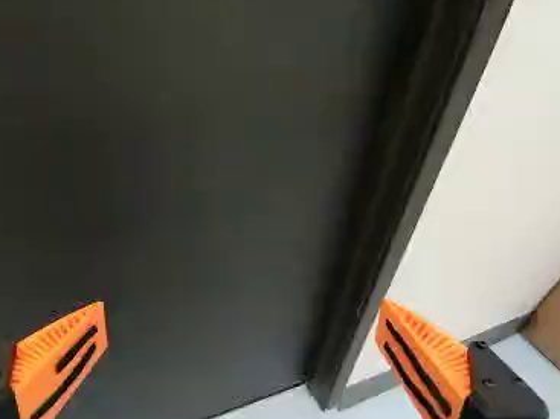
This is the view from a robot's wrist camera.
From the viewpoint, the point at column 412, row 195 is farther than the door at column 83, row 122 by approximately 0.181 m.
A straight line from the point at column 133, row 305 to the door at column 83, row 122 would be 0.304 m long.
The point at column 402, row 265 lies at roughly 0.677 m from the camera.
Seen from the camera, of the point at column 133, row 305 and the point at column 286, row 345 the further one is the point at column 286, row 345.
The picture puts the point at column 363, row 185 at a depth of 0.604 m.
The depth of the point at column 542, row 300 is 1.163 m.
